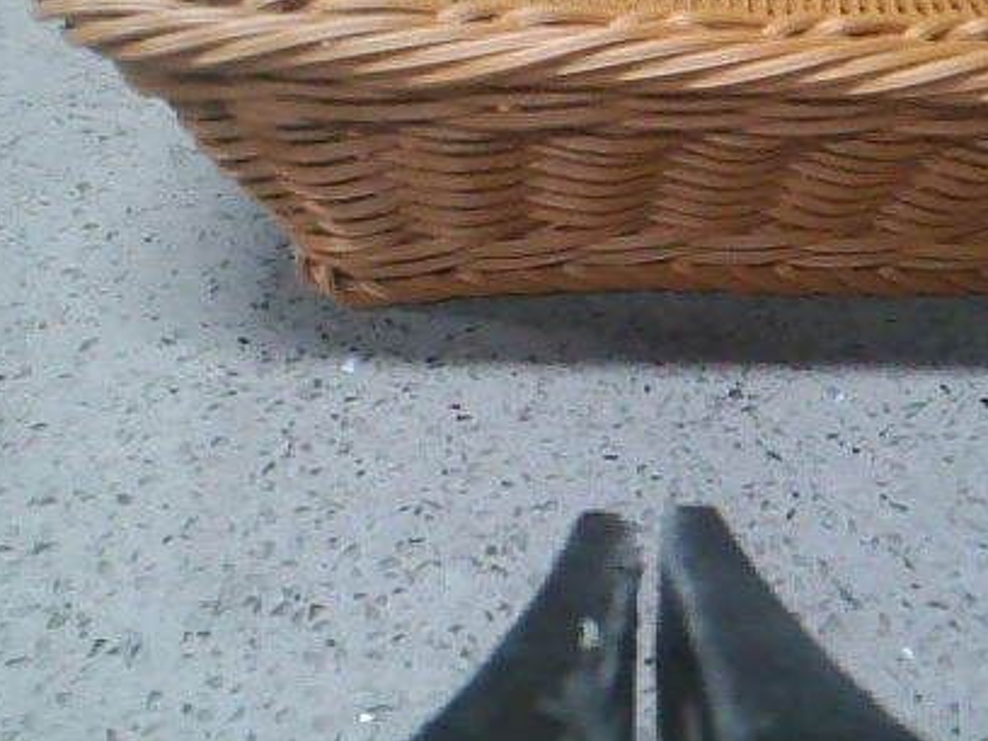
**Checking alignment with the brown wicker basket near column 720, row 49: does the arm go left or right?**
right

**Vertically, in the gripper's view, how far is the brown wicker basket near column 720, row 49 from the jaws' center line?**
up 4.7 cm

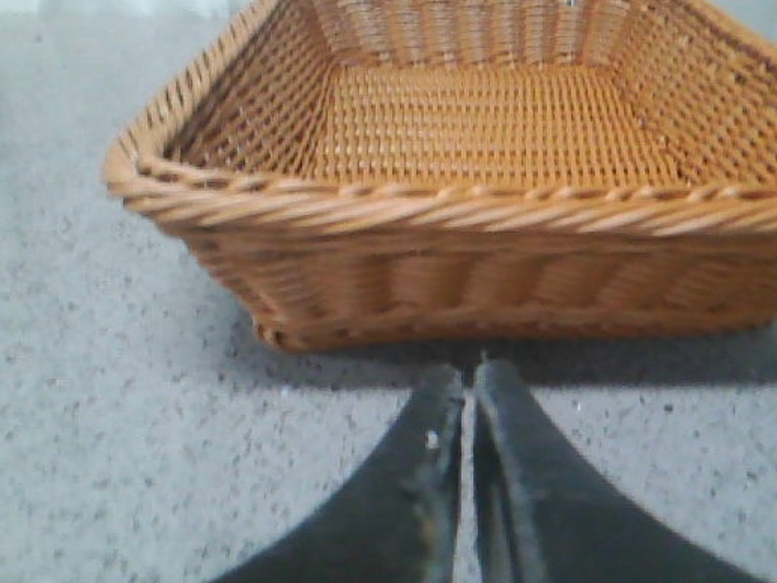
**Checking alignment with the brown wicker basket near column 526, row 263: does the arm go left or right?**
right

